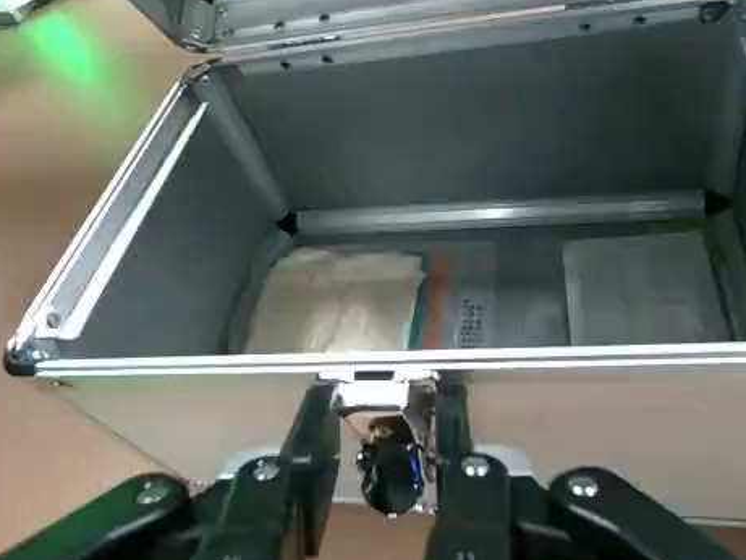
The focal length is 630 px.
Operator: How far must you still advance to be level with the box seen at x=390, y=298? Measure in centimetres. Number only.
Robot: 15.5
